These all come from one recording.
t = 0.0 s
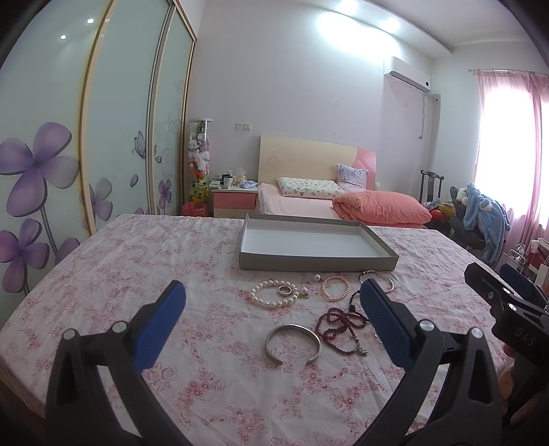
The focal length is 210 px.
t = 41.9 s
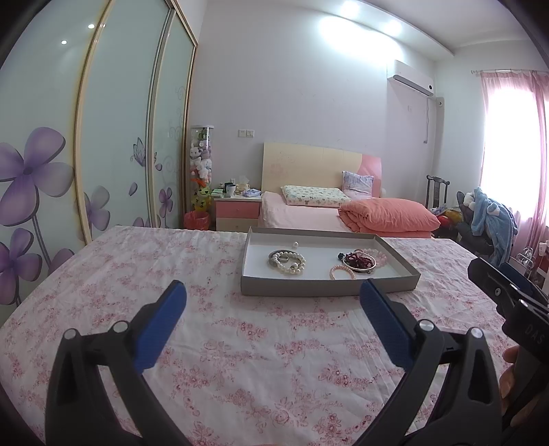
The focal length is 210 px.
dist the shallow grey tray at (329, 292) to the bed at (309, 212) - 1.51 meters
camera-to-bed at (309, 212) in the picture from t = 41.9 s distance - 1.79 meters
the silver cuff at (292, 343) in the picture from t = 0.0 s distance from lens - 0.23 meters
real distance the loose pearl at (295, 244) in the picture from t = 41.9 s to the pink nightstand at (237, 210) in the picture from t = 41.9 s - 1.67 meters
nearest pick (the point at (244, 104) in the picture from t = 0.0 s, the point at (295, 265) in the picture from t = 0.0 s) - the point at (295, 265) in the picture from t = 0.0 s
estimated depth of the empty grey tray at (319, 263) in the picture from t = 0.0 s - 0.37 meters
